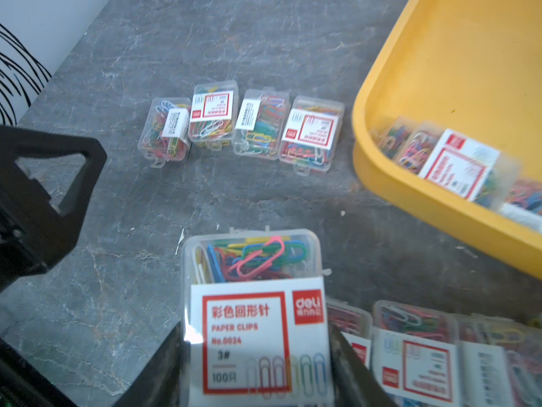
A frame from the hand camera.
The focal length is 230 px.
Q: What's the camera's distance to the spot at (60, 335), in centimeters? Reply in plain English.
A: Roughly 21.3 centimeters.
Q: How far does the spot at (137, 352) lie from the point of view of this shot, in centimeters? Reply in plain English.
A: About 20.2 centimeters.
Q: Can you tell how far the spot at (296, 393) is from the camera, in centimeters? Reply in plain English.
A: Estimated at 6.7 centimeters.
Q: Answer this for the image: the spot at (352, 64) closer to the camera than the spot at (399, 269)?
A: No.
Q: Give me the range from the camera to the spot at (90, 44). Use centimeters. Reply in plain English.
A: The spot at (90, 44) sits about 34.8 centimeters away.
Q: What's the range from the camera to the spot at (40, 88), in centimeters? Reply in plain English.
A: Estimated at 37.8 centimeters.
